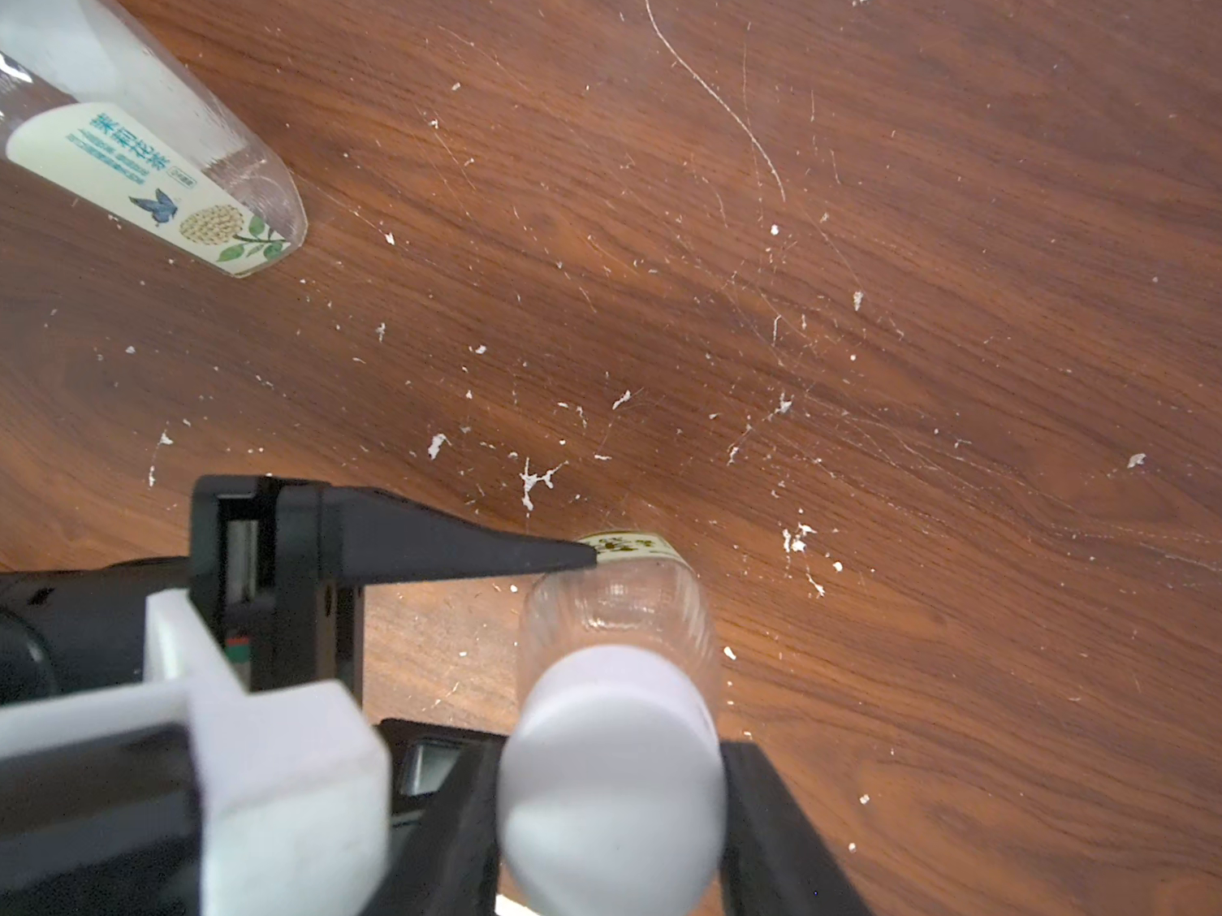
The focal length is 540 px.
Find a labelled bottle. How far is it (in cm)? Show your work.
Position in the image: (611, 797)
Opposite edges: (510, 738), (717, 738)
Size in pixels = 717 - 510 = 207 px
Real size ≈ 3.4 cm
Depth = focal length × real size / size in pixels = 540 × 3.4 / 207 = 8.9 cm
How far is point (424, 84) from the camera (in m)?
0.325
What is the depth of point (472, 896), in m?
0.072
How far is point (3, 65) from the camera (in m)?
0.180
